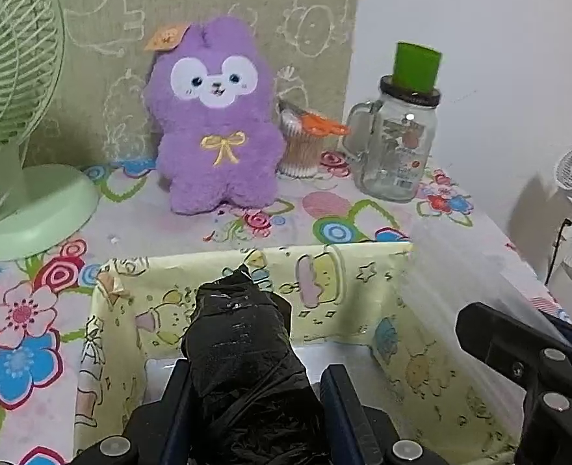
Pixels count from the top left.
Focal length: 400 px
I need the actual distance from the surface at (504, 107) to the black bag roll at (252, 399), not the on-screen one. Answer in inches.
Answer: 27.1
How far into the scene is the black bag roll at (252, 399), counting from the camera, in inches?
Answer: 3.8
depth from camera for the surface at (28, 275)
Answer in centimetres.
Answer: 32.0
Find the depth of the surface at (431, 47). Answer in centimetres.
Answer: 50.9
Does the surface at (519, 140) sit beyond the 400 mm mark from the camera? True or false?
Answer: True
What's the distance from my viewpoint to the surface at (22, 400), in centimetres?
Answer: 22.3
